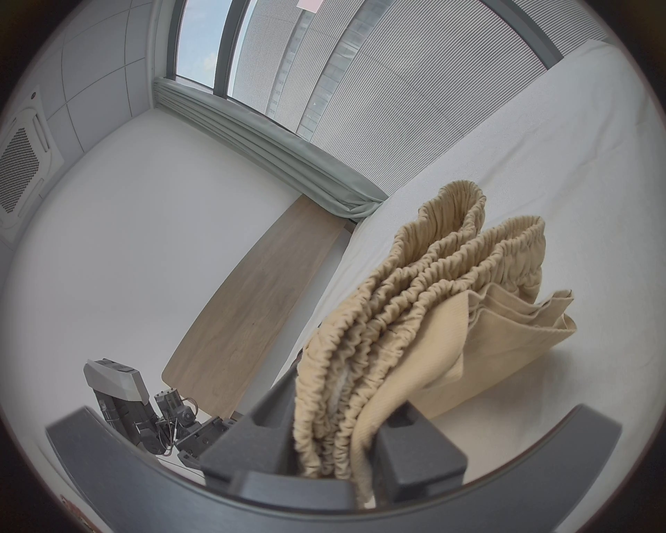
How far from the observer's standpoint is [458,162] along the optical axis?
0.52 metres

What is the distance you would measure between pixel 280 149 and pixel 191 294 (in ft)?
3.42

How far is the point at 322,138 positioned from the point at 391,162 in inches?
19.11

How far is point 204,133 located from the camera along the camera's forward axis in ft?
3.70

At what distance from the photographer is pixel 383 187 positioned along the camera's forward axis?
1128 mm

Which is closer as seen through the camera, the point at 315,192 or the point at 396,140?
the point at 396,140

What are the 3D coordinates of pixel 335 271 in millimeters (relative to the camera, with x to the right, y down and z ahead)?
(23, 27, 1138)

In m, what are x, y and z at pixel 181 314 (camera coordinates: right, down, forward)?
(-0.767, 0.243, 0.735)

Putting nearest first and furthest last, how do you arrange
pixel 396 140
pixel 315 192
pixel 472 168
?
pixel 472 168
pixel 396 140
pixel 315 192

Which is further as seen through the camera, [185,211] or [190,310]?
[185,211]

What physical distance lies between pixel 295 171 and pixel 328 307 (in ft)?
3.04

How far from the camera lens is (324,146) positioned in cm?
108.2

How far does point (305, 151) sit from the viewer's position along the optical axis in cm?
101.5

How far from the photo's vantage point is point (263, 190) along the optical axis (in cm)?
118.3

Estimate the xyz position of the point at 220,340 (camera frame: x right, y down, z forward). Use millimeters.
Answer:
(-548, 357, 757)

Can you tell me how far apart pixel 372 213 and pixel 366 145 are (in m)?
0.44

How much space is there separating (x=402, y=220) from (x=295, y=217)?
0.74 m

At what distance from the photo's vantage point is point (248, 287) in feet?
2.97

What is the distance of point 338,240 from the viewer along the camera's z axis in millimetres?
1232

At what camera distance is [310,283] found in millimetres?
1043

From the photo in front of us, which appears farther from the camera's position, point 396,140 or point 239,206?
point 239,206

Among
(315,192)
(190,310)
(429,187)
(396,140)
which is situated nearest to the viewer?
(429,187)

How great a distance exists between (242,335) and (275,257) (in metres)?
0.47
